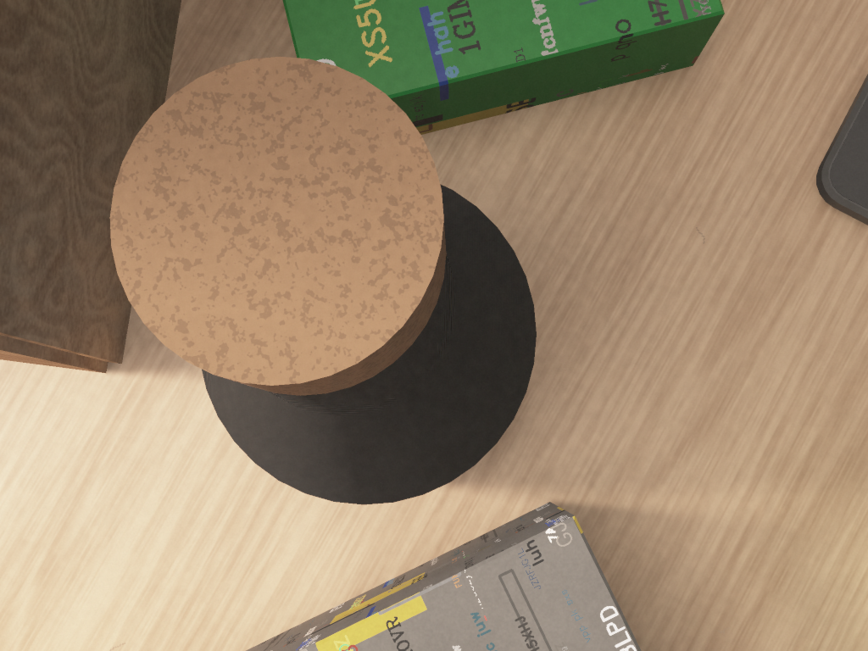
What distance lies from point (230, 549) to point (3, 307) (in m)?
0.113

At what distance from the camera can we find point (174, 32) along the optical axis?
337mm

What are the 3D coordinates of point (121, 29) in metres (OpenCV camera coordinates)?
(-0.086, -0.082, 0.291)

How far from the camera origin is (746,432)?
0.319 meters

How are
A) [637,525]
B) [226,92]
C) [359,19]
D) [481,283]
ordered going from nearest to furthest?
[226,92], [481,283], [359,19], [637,525]

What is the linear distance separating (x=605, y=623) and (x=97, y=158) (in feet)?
0.585

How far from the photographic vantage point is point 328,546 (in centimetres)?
31.8

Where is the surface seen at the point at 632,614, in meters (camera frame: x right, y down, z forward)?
(0.059, 0.086, 0.314)

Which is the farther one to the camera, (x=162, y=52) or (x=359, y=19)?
(x=162, y=52)

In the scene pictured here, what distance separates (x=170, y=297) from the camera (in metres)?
0.094

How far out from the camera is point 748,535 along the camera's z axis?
316 millimetres

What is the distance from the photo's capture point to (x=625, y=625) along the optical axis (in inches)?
9.66

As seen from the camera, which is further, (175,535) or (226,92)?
(175,535)

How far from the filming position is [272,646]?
28.8cm

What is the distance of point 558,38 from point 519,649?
6.40 inches

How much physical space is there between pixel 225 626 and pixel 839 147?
23.5 centimetres

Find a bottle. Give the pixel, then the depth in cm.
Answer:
(323, 280), 9.4 cm

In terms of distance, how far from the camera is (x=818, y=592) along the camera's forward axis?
0.313m
